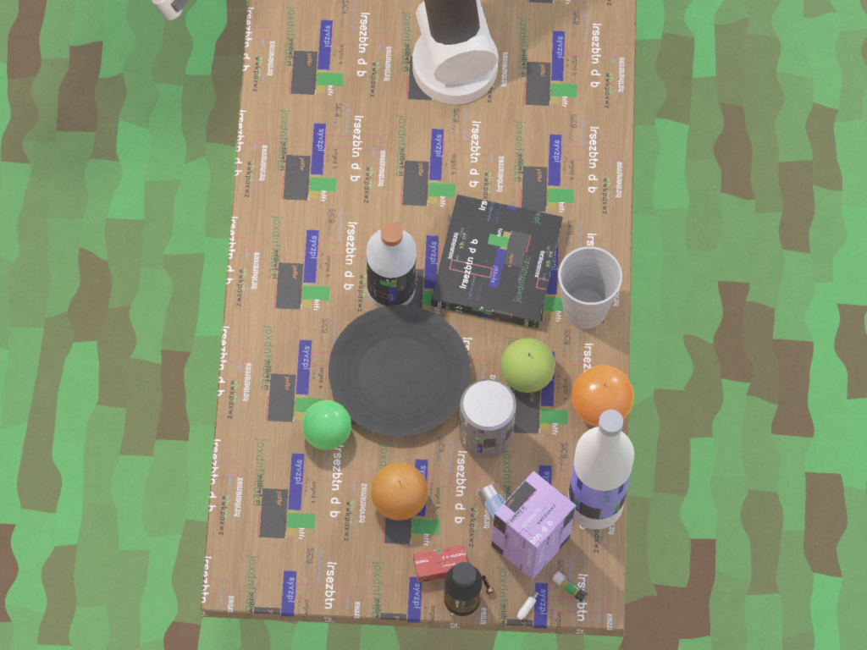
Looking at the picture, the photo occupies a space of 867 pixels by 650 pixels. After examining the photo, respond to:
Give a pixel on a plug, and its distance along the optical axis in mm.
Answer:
(527, 606), 3991 mm

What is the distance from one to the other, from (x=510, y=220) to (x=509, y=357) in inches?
8.81

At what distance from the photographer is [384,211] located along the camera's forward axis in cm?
422.9

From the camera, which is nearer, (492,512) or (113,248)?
(492,512)

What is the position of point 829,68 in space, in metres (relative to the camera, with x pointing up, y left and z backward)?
(0.440, -0.680, -5.177)

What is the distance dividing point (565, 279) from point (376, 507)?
1.351 feet

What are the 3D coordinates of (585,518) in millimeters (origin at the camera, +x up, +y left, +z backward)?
(-258, -202, -4017)

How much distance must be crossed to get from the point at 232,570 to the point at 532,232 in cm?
63.5

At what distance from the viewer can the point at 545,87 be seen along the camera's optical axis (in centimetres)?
431.1

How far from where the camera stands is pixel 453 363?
4.125 metres

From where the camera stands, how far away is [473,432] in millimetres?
4008

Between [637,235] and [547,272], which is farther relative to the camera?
[637,235]

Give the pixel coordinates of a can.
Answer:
(487, 418)

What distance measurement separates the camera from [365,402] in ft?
13.471

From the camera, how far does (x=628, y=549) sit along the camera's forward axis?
4824 millimetres

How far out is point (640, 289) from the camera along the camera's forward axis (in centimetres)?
500.5

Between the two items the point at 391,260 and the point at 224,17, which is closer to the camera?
the point at 391,260

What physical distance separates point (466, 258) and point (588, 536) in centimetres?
43.0

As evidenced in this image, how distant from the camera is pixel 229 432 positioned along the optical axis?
13.429ft
